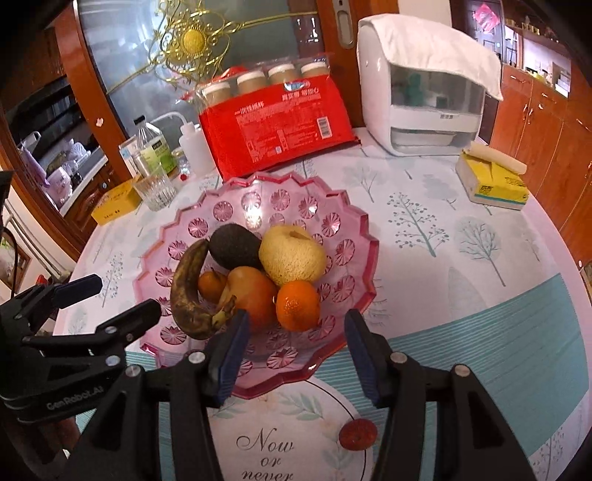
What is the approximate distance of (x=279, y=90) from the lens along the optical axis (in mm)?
329

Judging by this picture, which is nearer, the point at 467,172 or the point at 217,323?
the point at 217,323

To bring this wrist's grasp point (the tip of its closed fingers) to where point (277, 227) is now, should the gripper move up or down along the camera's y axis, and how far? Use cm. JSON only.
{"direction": "up", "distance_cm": 6.4}

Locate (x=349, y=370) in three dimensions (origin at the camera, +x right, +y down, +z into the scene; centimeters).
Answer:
(5.2, 11.4, 19.8)

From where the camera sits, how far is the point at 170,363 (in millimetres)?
162

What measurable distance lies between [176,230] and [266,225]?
12.8 centimetres

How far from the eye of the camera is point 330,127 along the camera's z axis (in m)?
0.388

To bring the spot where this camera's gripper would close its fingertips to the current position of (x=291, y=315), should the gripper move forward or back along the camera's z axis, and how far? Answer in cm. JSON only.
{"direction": "forward", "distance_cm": 5.1}

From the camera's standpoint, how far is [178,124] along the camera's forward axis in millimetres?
468

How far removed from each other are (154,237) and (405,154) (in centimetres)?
52.4

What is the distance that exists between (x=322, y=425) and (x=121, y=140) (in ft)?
2.624

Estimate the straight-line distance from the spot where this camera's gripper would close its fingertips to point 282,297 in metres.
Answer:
0.057

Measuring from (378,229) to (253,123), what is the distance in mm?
280

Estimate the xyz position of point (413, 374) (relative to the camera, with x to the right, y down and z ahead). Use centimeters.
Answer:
(4.2, 4.3, 6.4)

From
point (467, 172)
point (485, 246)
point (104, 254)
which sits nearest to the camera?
point (485, 246)

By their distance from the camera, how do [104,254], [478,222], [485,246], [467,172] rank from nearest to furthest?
[485,246] → [478,222] → [467,172] → [104,254]

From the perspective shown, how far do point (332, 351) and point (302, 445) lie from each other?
0.114 meters

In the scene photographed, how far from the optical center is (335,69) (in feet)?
1.285

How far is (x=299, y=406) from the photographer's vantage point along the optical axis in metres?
0.184

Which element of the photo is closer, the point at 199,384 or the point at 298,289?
the point at 199,384

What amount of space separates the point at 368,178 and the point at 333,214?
0.162 m

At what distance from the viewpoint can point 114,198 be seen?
0.447 meters

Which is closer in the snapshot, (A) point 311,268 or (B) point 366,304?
(B) point 366,304

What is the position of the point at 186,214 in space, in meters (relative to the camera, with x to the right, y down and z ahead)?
(-0.157, -0.057, 0.292)

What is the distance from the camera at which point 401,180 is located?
35.0cm

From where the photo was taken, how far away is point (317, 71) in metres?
0.333

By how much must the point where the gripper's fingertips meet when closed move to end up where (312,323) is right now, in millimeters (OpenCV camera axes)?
(12, 21, 53)
